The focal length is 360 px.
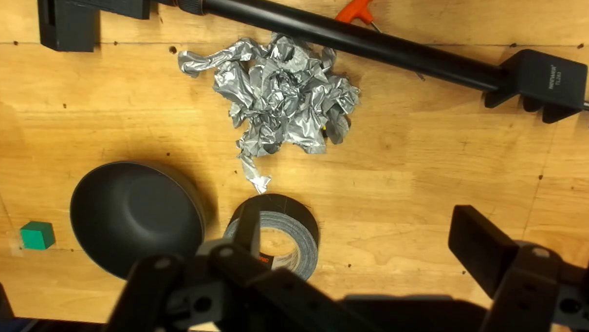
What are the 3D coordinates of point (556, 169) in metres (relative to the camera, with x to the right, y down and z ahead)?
(0.319, 0.004, 0.440)

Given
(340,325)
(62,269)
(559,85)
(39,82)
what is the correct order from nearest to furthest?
(340,325), (559,85), (39,82), (62,269)

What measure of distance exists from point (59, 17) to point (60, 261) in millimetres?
377

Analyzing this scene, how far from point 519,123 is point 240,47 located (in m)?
0.334

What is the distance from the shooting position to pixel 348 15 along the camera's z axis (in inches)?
14.96

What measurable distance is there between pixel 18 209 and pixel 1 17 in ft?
0.888

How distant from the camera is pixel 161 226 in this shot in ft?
1.680

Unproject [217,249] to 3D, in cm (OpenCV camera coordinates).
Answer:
(-2.5, 2.7, 11.4)

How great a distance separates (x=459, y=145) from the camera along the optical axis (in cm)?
43.7

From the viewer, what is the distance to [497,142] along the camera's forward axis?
1.417ft

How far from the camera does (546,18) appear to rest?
1.240 feet

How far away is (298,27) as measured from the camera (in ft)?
1.197

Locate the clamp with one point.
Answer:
[544, 86]

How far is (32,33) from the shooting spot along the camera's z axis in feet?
1.400

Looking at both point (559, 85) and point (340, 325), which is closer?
point (340, 325)

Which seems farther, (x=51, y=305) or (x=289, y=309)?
(x=51, y=305)

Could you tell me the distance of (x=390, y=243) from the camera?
1.635 ft

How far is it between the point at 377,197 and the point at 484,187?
0.133 meters
